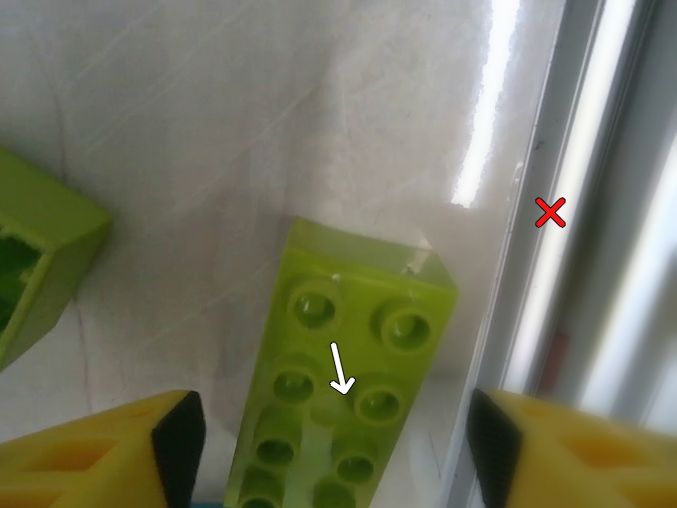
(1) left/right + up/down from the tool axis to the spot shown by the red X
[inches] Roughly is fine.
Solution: Right by 2 inches and up by 2 inches
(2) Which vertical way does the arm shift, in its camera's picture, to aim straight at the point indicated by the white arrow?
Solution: Up
